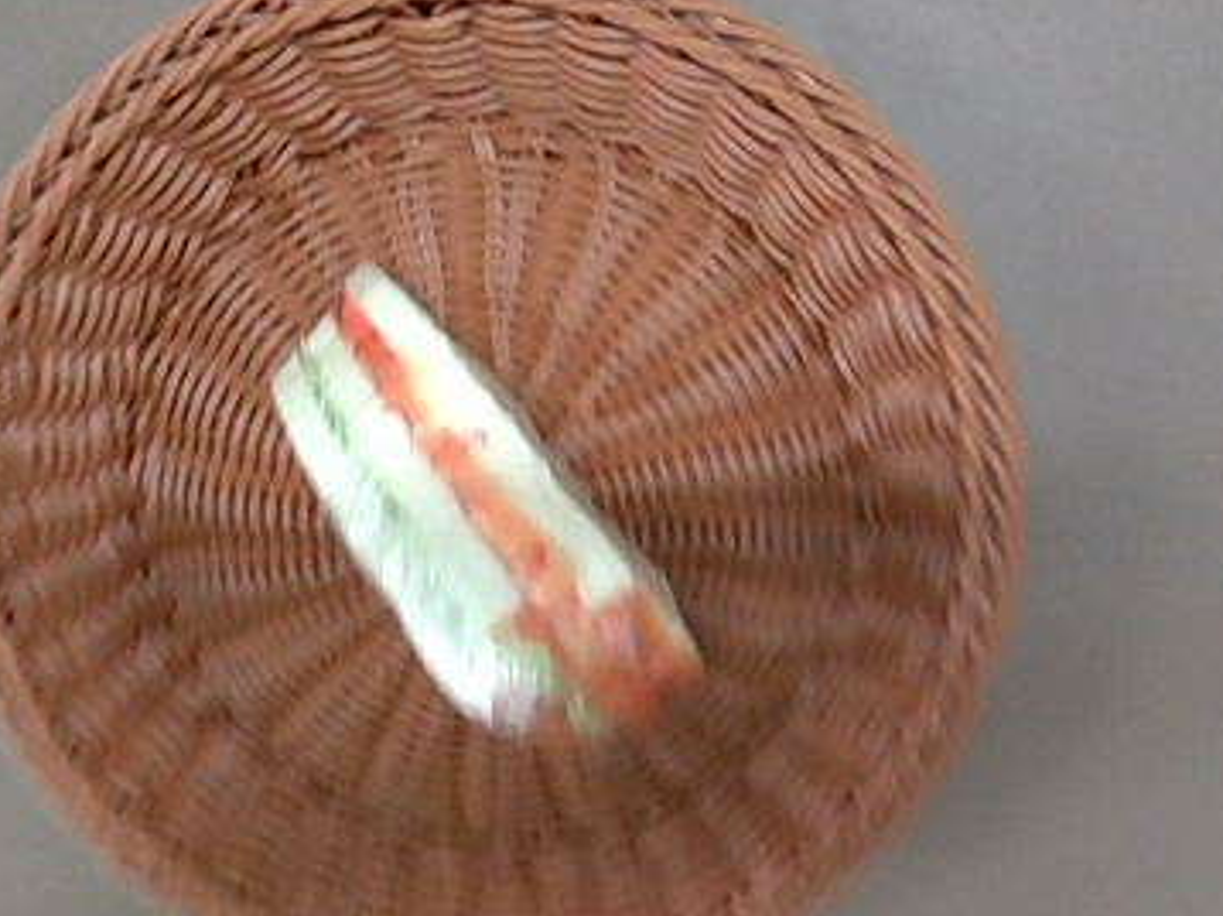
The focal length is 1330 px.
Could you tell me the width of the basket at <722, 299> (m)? 0.290
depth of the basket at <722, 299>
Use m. 0.388
